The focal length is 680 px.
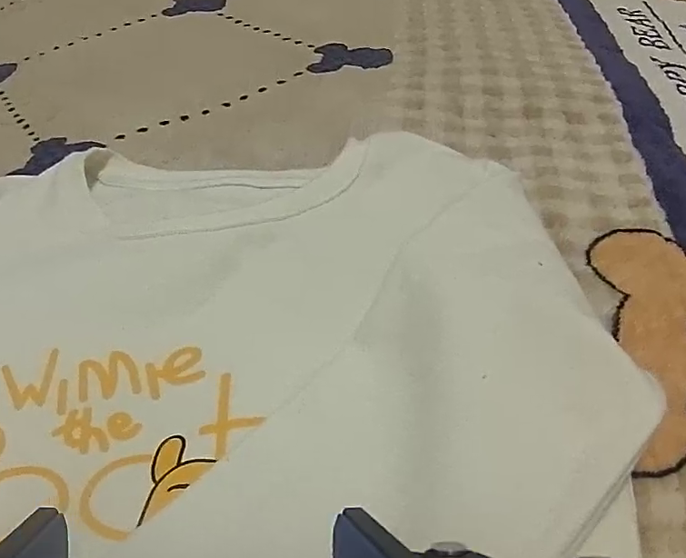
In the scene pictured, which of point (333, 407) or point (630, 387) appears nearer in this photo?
point (630, 387)

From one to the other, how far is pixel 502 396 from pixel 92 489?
0.134m

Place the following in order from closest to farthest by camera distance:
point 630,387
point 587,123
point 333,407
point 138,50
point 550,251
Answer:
point 630,387 → point 333,407 → point 550,251 → point 587,123 → point 138,50

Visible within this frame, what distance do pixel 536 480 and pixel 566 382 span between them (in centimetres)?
3.4

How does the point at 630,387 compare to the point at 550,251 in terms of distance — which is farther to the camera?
the point at 550,251

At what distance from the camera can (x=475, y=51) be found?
17.93 inches

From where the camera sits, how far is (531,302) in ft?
0.744

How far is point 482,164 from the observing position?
12.22 inches

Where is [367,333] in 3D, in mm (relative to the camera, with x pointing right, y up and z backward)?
(9, -19, -241)

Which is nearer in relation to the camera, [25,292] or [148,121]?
[25,292]

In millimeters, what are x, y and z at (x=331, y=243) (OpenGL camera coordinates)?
(-5, 15, -277)

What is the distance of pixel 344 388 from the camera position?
22.6 cm

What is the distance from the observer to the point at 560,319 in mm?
218

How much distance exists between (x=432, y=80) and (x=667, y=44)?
0.226 meters

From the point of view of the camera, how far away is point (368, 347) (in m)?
0.236

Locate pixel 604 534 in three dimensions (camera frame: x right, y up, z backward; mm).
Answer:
(80, -71, -177)

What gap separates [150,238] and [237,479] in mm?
130

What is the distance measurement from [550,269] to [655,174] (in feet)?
0.456

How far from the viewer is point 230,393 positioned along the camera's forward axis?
0.228 metres

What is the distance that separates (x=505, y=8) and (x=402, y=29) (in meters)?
0.107

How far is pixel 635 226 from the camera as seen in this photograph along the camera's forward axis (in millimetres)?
298

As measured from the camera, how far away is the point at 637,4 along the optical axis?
21.89 inches

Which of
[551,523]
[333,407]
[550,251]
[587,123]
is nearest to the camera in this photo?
[551,523]
